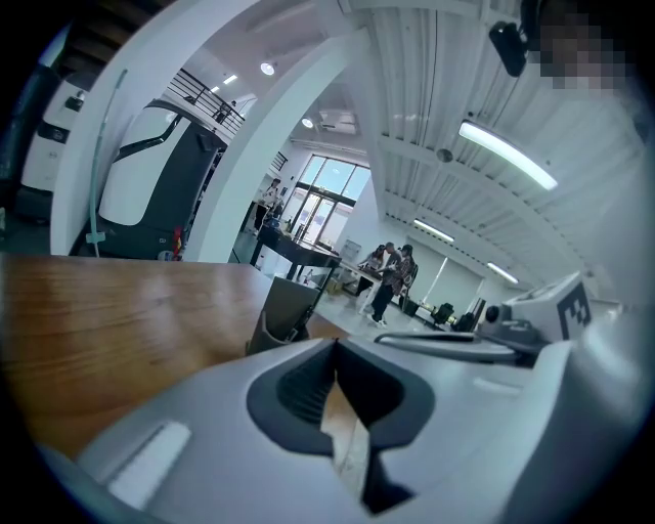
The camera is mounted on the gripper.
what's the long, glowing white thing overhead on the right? It's a ceiling light.
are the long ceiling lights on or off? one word On
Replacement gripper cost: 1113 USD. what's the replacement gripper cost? 1113 USD
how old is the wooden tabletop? Can't tell from the photo.
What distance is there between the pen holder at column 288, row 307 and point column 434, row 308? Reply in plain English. It comes to 5523 millimetres.
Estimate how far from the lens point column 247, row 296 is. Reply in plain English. It's about 406 millimetres away.
